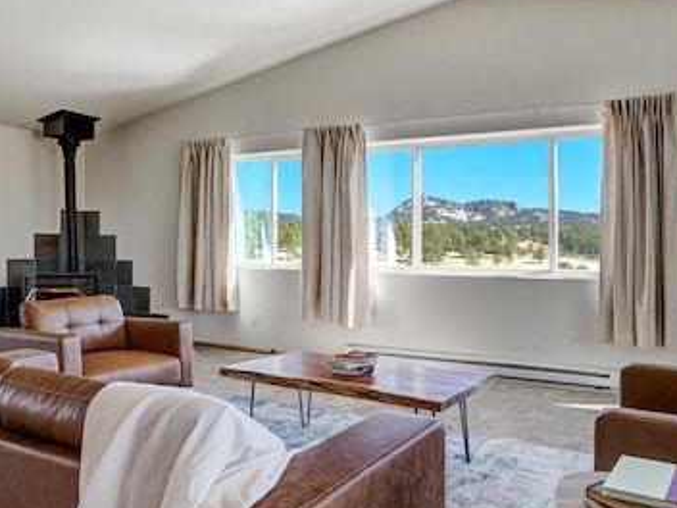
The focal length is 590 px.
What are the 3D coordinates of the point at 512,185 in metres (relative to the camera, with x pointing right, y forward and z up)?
(1.46, 4.79, 0.57)

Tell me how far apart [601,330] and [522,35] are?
2353 millimetres

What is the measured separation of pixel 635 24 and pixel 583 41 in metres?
0.37

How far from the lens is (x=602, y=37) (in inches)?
165

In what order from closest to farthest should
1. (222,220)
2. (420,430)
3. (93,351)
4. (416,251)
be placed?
1. (420,430)
2. (93,351)
3. (416,251)
4. (222,220)

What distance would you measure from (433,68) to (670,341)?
2840 mm

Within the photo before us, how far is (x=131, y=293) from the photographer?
6995 mm

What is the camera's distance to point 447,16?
4.85 meters

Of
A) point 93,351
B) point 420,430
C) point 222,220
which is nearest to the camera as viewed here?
point 420,430

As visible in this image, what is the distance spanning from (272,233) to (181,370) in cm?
226

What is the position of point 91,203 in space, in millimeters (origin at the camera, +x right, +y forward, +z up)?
(-2937, 7405, 609)

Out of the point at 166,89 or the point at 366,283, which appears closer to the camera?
the point at 366,283

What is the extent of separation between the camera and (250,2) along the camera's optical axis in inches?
179

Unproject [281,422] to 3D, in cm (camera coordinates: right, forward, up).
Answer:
(-34, 367, -104)

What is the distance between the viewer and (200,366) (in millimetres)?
5438

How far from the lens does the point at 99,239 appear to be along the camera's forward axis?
24.0 ft

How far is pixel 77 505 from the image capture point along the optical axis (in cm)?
140

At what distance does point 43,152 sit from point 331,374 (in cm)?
553

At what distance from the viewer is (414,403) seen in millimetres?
2660

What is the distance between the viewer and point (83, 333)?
4.17 m

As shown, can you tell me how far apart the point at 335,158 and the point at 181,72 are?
5.68 feet

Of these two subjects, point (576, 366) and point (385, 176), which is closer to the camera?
point (576, 366)

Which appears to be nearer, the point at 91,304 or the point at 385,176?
the point at 91,304
